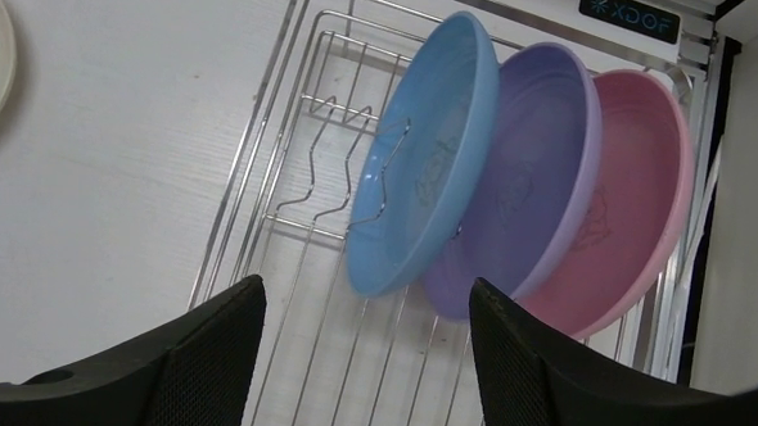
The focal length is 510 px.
[request] Is the pink plate at (622,248) closer to the right or left edge of the photo?
[reply] right
[request] Which half, top or bottom, does the pink plate at (622,248) occupy after the frame is given a three-quarter turn anticlockwise?
[reply] bottom
[request] Suppose someone pokes the light purple plate at (522,220) so it slides right in the picture; does it go away from the centre or toward the centre of the frame?
[reply] away from the centre
